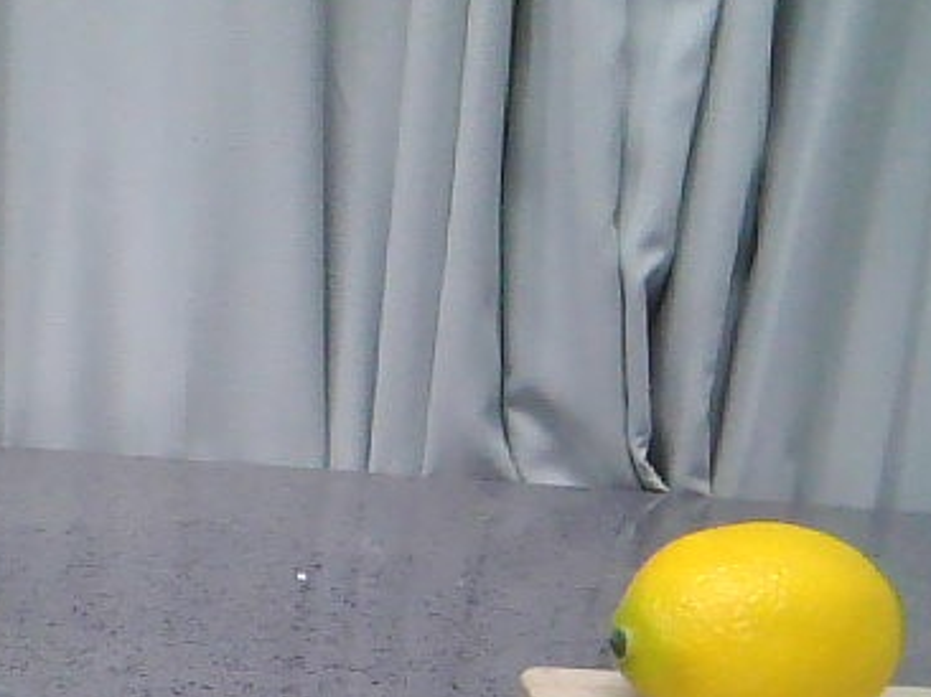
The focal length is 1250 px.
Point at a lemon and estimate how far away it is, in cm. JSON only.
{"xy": [756, 629], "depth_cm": 35.7}
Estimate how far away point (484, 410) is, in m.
0.75
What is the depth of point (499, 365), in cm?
74.8
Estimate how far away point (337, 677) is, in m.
0.46
